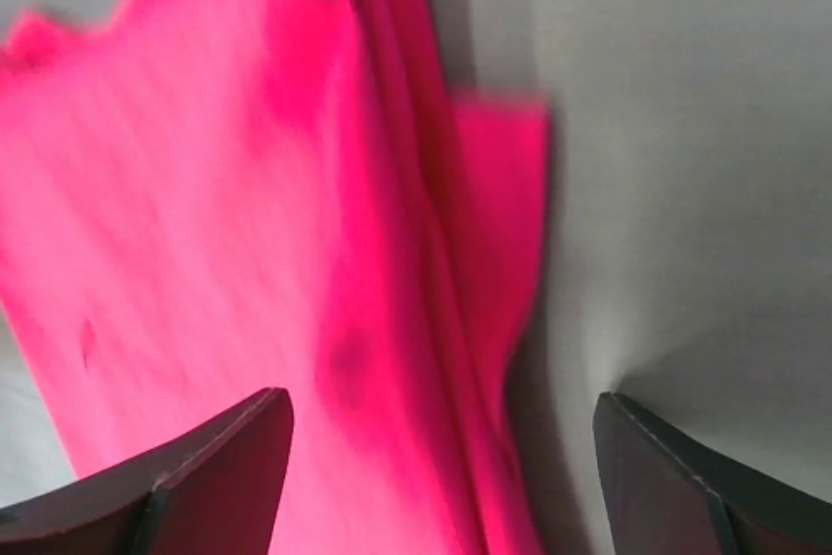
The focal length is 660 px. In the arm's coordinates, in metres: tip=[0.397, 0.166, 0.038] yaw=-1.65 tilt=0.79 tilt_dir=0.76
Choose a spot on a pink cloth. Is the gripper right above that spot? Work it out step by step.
Pink cloth: pixel (221, 193)
Where the gripper would land: (447, 401)
Offset right in the picture ≈ -0.065 m
Offset up in the picture ≈ 0.041 m
Picture right, in the arm's axes = (cos(yaw), sin(yaw)) = (cos(-1.65), sin(-1.65)) = (-0.079, -0.997)
Picture up, in the arm's axes = (-sin(yaw), cos(yaw)) = (0.997, -0.079)
Move = offset right * picture right + offset up * picture up = -0.065 * (-0.079, -0.997) + 0.041 * (0.997, -0.079) = (0.046, 0.062) m
New position = tip + move = (0.397, 0.166) + (0.046, 0.062) = (0.443, 0.228) m
Distance to move = sqrt(0.046^2 + 0.062^2) = 0.077 m
Lined up (within 0.02 m)? 0.077 >= 0.02, so no
